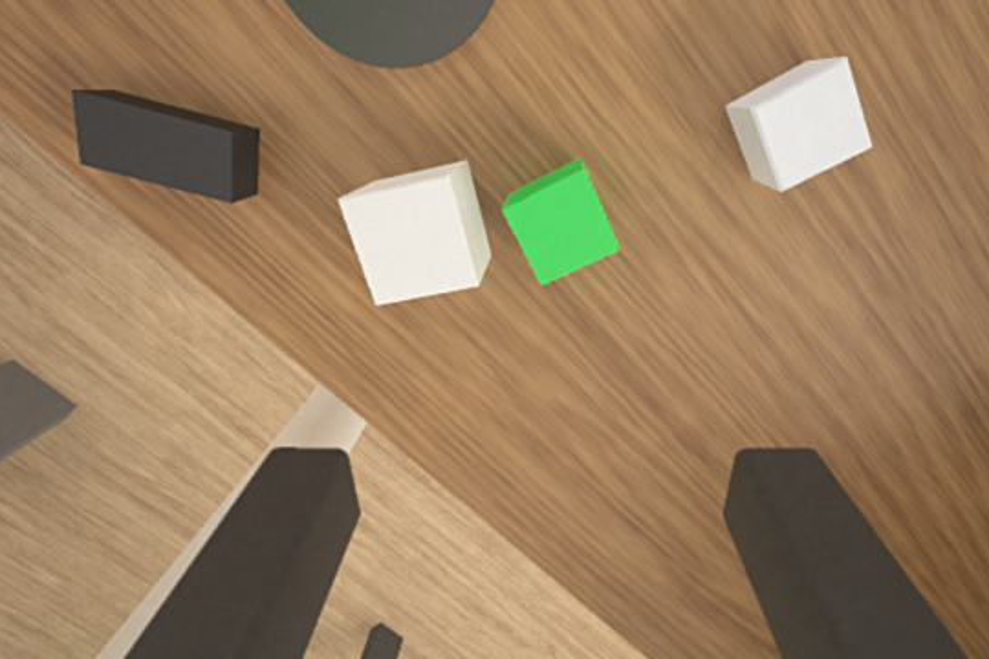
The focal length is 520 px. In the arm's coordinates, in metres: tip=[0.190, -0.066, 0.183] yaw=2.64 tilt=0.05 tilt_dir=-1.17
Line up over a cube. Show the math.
Cube: pixel (559, 222)
Where the gripper would land: (551, 252)
Gap right in the image ≈ 0.003 m
Gap up in the image ≈ 0.012 m
Image right, in the arm's axes = (cos(yaw), sin(yaw)) = (cos(2.64), sin(2.64)) = (-0.877, 0.481)
Image up, in the arm's axes = (-sin(yaw), cos(yaw)) = (-0.481, -0.877)
Move = gap right · image right + gap up · image up = 0.003 · (-0.877, 0.481) + 0.012 · (-0.481, -0.877) = (-0.008, -0.009) m
New position = tip + move = (0.190, -0.066) + (-0.008, -0.009) = (0.182, -0.075) m
Distance to move = √((-0.008)² + (-0.009)²) = 0.012 m
Lined up already (within 0.02 m)? 0.012 < 0.02, so yes
